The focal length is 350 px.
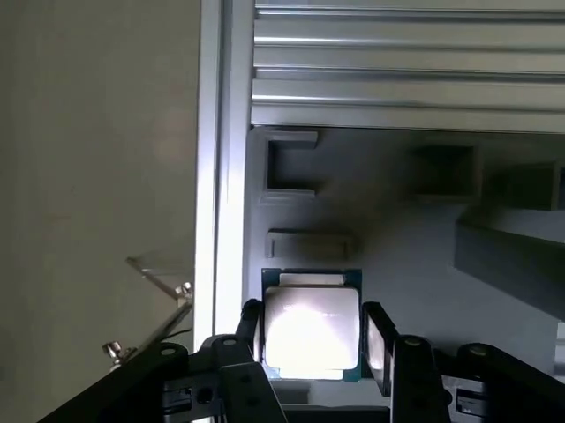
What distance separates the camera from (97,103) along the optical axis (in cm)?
111.1

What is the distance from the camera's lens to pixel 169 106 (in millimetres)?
1099

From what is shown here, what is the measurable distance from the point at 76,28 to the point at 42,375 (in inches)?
45.71

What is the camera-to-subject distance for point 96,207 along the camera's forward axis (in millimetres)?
1122

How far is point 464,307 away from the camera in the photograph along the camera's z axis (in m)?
0.231

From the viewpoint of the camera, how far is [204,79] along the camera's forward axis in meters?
0.236

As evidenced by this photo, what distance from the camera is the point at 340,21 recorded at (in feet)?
0.755

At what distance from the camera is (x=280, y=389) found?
0.782 ft

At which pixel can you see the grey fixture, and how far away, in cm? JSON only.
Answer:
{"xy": [397, 256], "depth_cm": 23.0}

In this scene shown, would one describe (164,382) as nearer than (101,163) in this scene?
Yes

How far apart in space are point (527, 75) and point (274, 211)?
188mm

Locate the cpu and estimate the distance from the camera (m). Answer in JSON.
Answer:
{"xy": [311, 345], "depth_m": 0.145}

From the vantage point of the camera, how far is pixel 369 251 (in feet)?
0.757

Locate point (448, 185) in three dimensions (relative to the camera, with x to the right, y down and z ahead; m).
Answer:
(0.108, -0.019, 0.224)

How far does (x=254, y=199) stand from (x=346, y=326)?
11.5cm

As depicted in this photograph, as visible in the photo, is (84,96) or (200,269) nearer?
(200,269)

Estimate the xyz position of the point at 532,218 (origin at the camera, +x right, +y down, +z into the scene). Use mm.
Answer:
(165, 2, 226)

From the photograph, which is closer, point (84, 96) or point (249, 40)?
point (249, 40)

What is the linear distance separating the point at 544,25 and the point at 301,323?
24.6cm
